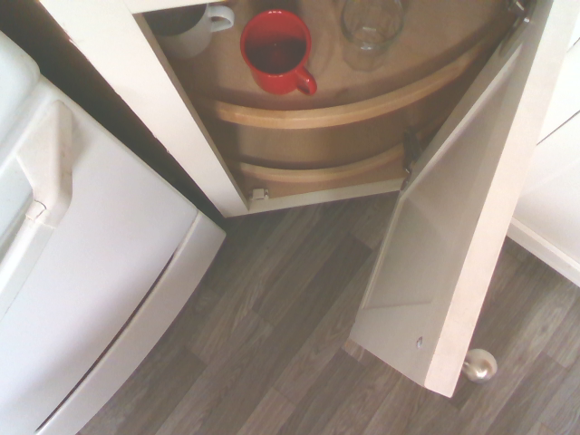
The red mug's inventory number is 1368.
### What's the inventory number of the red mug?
1368

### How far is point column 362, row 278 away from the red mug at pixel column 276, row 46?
554 mm

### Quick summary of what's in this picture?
A top-down view of an open corner cabinet with mugs and a clear glass on a curved wooden shelf, next to a white appliance on a grey wood-look floor.

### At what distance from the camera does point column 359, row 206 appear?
1169 mm

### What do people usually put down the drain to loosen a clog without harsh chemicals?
Baking soda and vinegar

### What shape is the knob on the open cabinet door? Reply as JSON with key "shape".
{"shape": "round"}

